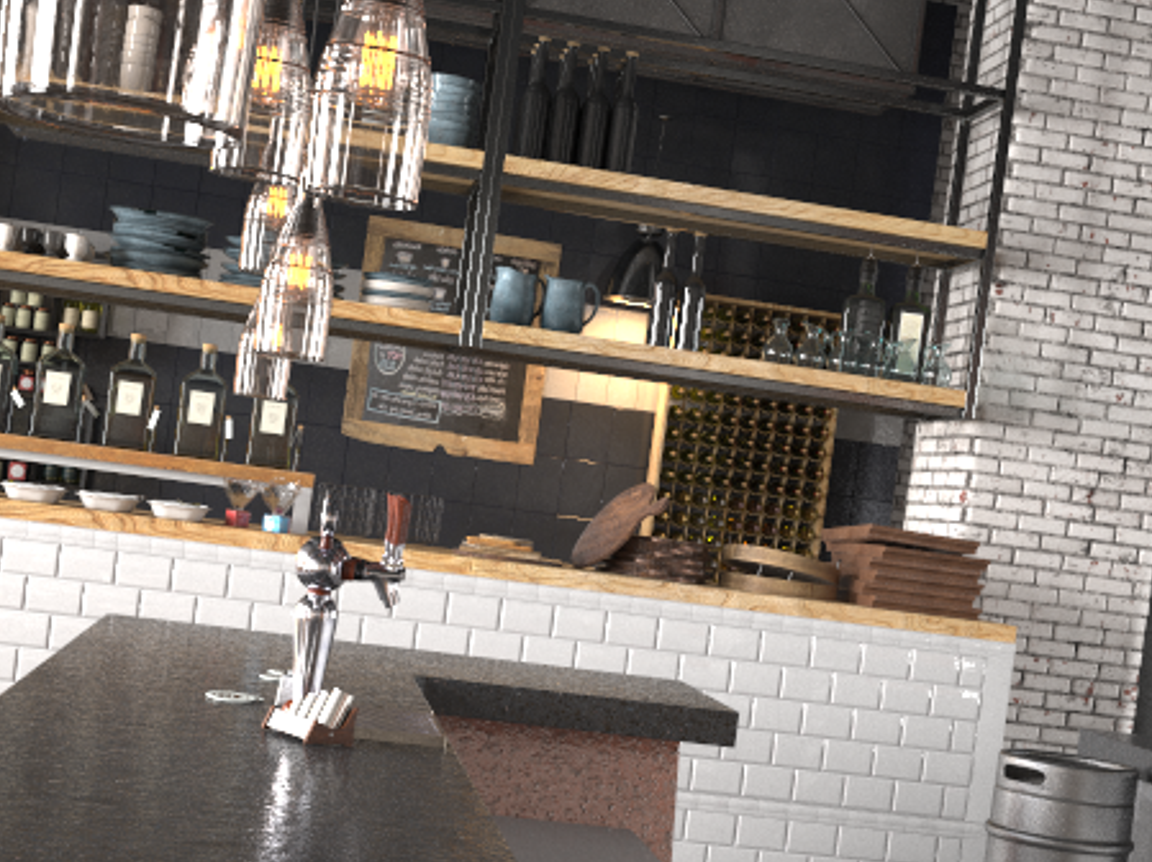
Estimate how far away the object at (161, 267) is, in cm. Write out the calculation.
Edges: (120, 267), (200, 273)
Real span ≈ 28.9 cm
Span in the image = √((200 − 120)² + (273 − 267)²) = 80 px
Focal length ≈ 2270 px
Distance = focal length × real span ÷ span in the image = 2270 × 28.9 ÷ 80 = 820.0 cm
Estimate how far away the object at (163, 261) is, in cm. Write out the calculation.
Edges: (111, 252), (203, 266)
Real span ≈ 33.7 cm
Span in the image = √((203 − 111)² + (266 − 252)²) = 93 px
Distance = focal length × real span ÷ span in the image = 2270 × 33.7 ÷ 93 = 822.6 cm
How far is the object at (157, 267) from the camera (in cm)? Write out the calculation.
Edges: (113, 258), (201, 269)
Real span ≈ 32.2 cm
Span in the image = √((201 − 113)² + (269 − 258)²) = 89 px
Distance = focal length × real span ÷ span in the image = 2270 × 32.2 ÷ 89 = 821.3 cm
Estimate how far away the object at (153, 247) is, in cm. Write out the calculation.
Edges: (111, 251), (204, 250)
Real span ≈ 33.6 cm
Span in the image = √((204 − 111)² + (251 − 250)²) = 93 px
Distance = focal length × real span ÷ span in the image = 2270 × 33.6 ÷ 93 = 820.1 cm
